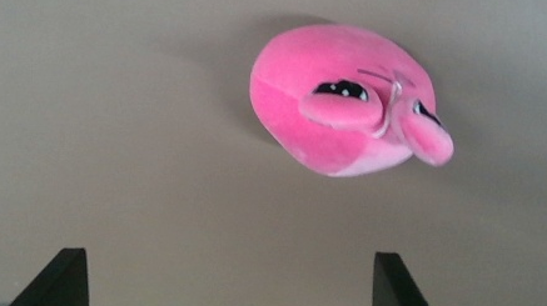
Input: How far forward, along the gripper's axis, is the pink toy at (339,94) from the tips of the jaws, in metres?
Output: In the gripper's forward direction, the gap from the tips to the pink toy at (339,94) measures 0.233 m.
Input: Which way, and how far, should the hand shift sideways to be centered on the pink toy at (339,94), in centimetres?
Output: Relative to the jaws, the side-to-side position of the pink toy at (339,94) is 7.3 cm right.
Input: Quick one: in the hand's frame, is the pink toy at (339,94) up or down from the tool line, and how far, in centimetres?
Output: In the gripper frame, the vertical correction needed to align with the pink toy at (339,94) is 4.6 cm up.
